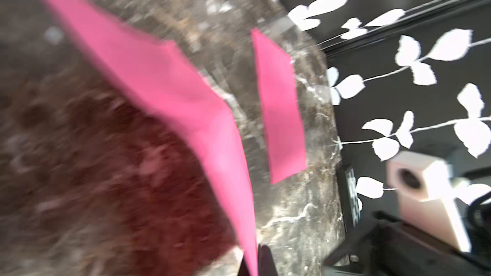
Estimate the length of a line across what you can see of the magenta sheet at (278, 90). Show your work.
Real size ≈ 21.2 cm
Edges: (271, 40), (290, 175)
Apparent size = sqrt((290 - 271)^2 + (175 - 40)^2) = 136 px
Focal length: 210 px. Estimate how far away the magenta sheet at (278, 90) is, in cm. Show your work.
Depth = focal length * real size / apparent size = 210 * 21.2 / 136 = 32.7 cm
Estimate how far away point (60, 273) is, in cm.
10.0
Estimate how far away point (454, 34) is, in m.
0.642
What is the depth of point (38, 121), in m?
0.101
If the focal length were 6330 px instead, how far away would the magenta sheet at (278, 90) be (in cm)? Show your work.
Depth = focal length * real size / apparent size = 6330 * 21.2 / 136 = 986.7 cm
